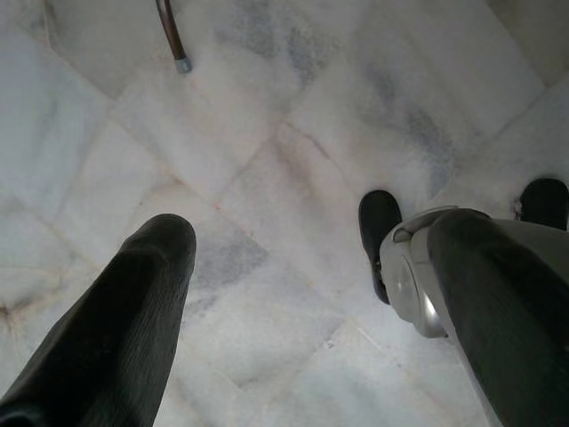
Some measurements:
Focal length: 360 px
Input: Camera distance of pixel column 484, row 149?
1) 89.7 cm 2) 57.6 cm 3) 139.6 cm 4) 217.4 cm
Output: 2
Input: Which object, pixel column 444, row 273 or pixel column 266, row 366, has more distance to the camera?
1) pixel column 266, row 366 2) pixel column 444, row 273
Output: 1
Input: What's the camera's distance to pixel column 290, row 48?
1) 232.6 cm 2) 60.1 cm 3) 118.2 cm
Output: 2
Input: How far off is pixel column 260, row 187 from whoever took this picture?
1) 62.1 cm 2) 89.4 cm
Output: 1
